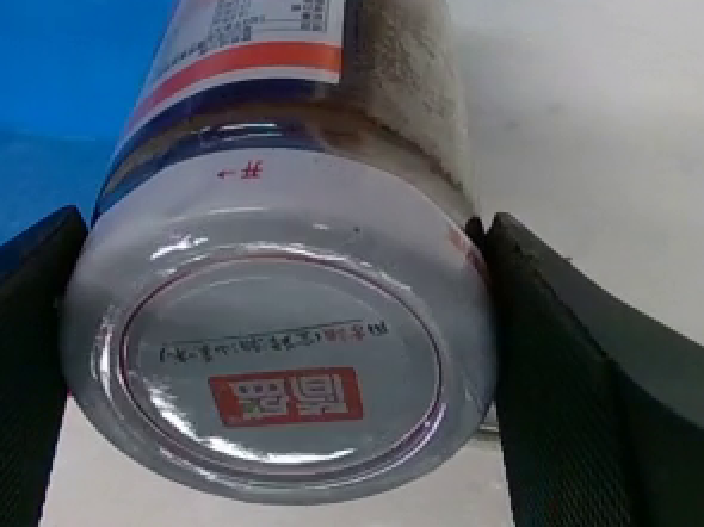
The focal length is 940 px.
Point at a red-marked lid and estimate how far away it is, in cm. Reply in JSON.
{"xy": [278, 356], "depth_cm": 12.4}
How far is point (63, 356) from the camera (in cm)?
12.8
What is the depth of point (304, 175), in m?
0.119
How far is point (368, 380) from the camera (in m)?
0.125
